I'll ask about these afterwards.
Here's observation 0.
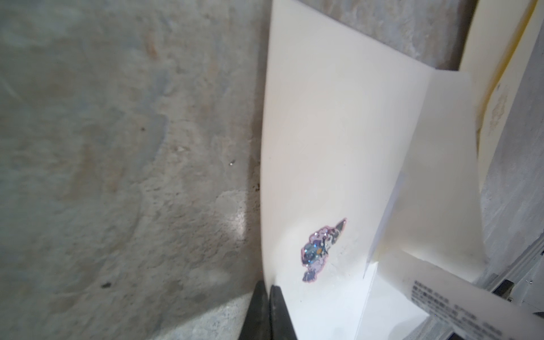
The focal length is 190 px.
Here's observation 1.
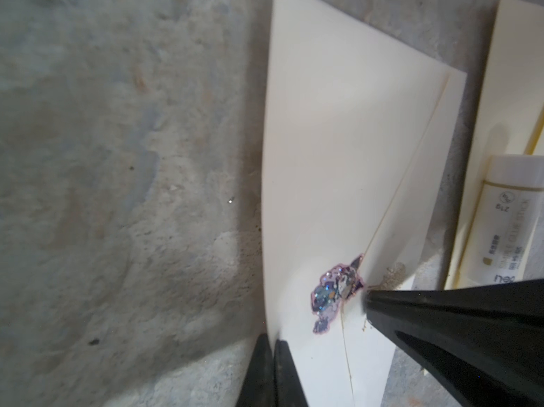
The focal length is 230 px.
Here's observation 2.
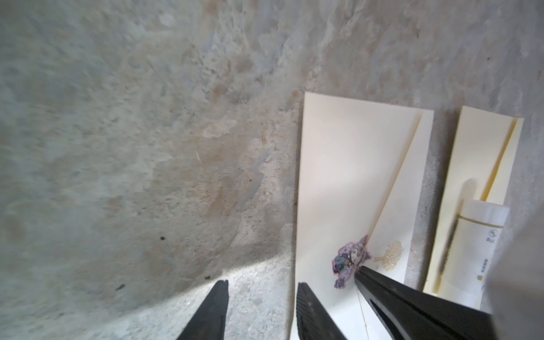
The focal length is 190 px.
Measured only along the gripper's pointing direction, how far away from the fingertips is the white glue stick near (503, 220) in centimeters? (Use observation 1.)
5.6

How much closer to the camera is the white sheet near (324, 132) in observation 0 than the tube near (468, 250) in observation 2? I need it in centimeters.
7.3

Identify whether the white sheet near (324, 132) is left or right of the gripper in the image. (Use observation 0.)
right

